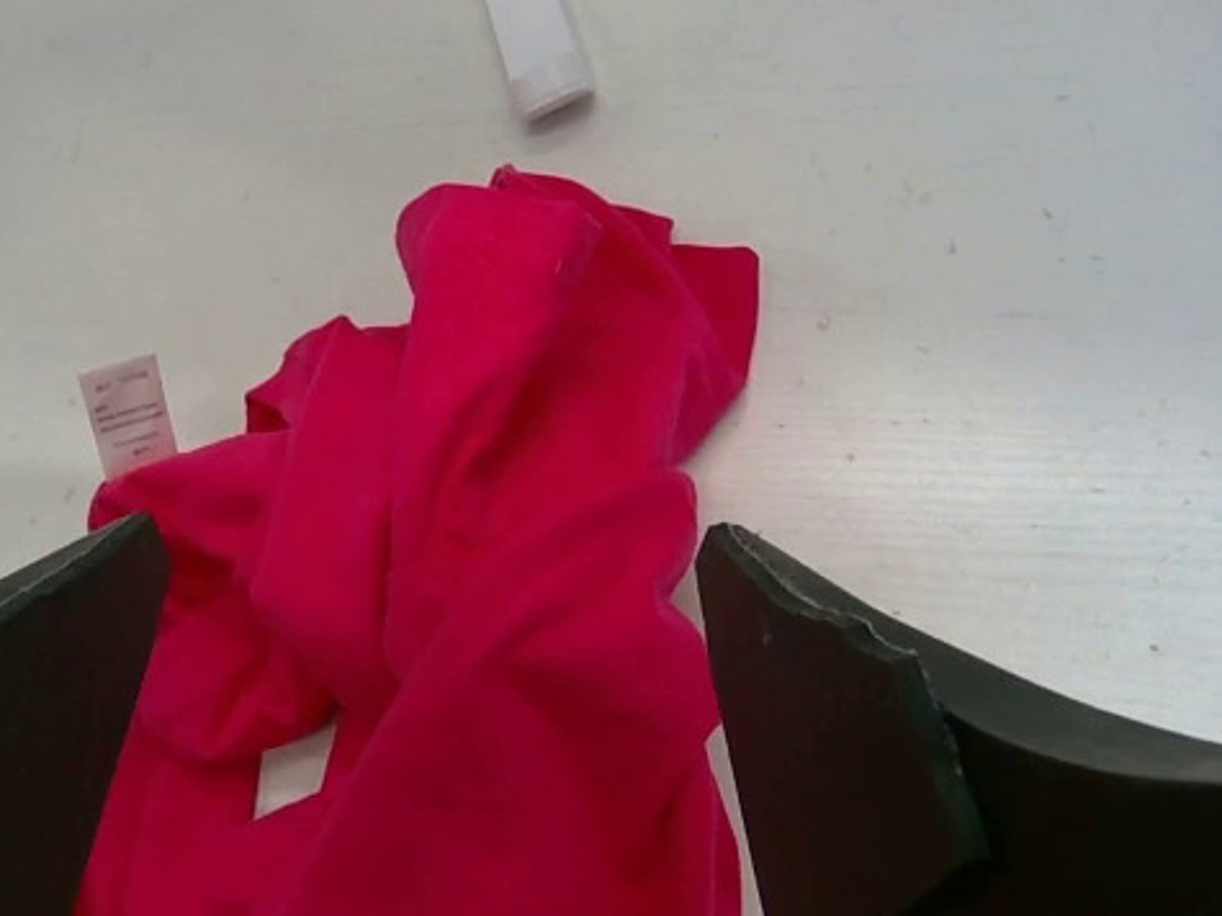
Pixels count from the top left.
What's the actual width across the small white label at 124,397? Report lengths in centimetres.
2.3 cm
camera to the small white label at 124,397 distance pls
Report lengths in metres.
0.318 m
